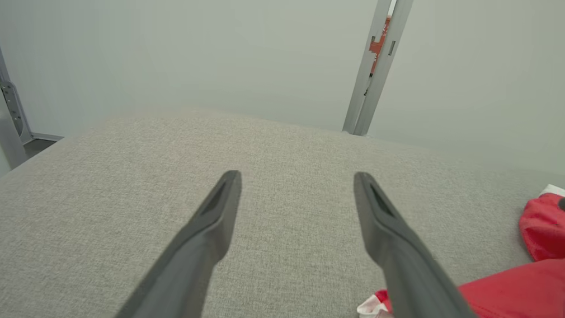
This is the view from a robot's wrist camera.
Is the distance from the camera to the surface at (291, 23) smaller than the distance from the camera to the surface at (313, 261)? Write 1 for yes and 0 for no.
0
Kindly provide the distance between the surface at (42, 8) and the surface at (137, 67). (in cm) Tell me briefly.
Just about 26.3 centimeters.
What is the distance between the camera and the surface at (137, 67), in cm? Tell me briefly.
It's 74.1 centimeters away.
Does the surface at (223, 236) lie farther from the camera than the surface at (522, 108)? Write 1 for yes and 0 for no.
0
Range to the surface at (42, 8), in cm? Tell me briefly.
Somewhere near 67.6 centimeters.
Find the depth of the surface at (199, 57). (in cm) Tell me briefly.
It's about 72.0 centimeters away.
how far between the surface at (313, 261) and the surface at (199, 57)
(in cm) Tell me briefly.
Just about 65.3 centimeters.
